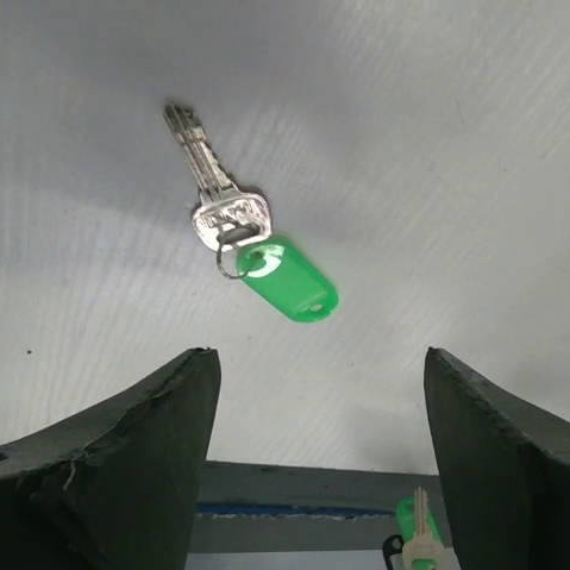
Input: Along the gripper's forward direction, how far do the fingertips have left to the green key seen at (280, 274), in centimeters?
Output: That'd be 4.1 centimeters.
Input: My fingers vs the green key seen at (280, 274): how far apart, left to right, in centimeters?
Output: Probably 1.4 centimeters to the left.
